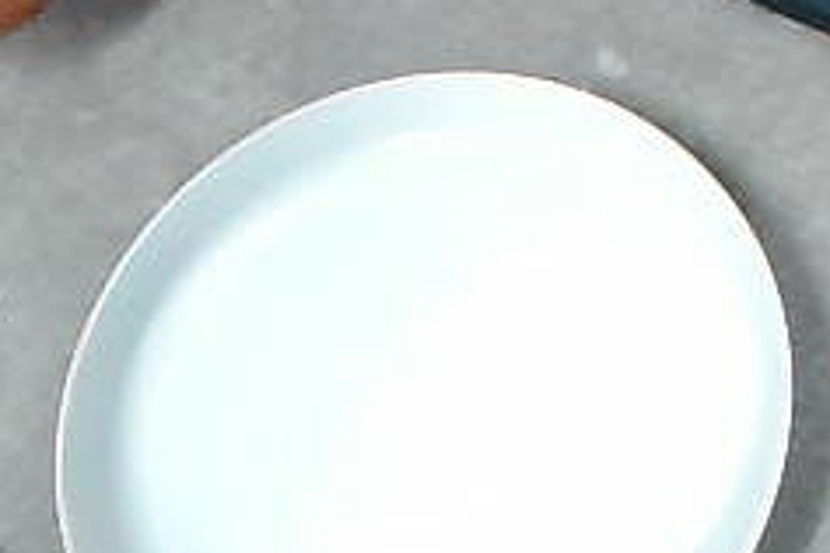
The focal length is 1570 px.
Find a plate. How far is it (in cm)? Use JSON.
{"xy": [422, 421], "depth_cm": 39.6}
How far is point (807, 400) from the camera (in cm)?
37.5
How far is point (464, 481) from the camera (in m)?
0.386
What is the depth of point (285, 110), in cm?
45.5
